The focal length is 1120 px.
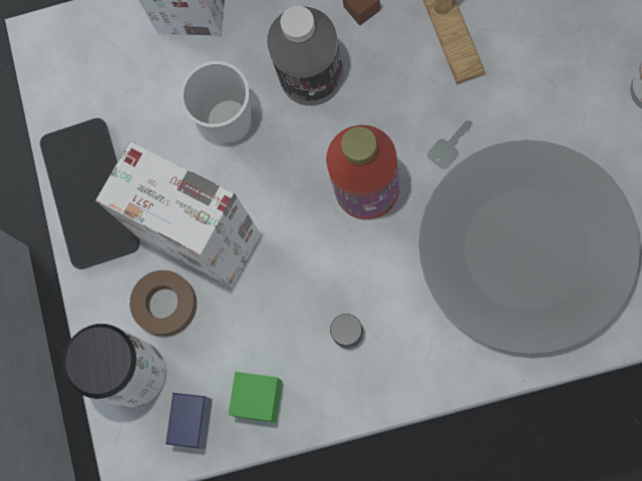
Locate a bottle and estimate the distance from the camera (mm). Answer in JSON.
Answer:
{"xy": [363, 171], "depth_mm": 982}

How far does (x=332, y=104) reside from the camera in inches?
44.54

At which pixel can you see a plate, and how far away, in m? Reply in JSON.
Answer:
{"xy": [529, 247], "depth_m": 1.079}

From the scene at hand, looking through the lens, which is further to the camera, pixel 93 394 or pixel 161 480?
pixel 161 480

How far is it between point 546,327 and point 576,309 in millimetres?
34

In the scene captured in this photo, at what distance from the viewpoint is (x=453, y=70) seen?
1116 mm

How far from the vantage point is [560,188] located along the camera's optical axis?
3.559ft

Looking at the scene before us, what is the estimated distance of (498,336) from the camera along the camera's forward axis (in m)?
1.05

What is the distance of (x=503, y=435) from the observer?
188.8 cm

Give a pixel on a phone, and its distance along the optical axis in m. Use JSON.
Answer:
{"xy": [77, 189], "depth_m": 1.127}

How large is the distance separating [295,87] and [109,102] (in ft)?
0.67

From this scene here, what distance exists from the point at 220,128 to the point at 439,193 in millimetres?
220

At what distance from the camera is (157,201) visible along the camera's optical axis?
0.95 metres

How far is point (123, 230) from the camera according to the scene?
3.654 feet

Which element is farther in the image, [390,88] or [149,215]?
[390,88]

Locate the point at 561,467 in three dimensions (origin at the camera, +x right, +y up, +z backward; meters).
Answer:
(0.402, -0.380, -1.868)

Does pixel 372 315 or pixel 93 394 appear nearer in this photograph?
pixel 93 394

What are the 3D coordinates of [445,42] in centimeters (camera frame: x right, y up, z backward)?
(12.6, 19.9, -112.2)

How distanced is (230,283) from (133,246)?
107 millimetres

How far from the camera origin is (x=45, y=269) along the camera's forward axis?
2.02 metres
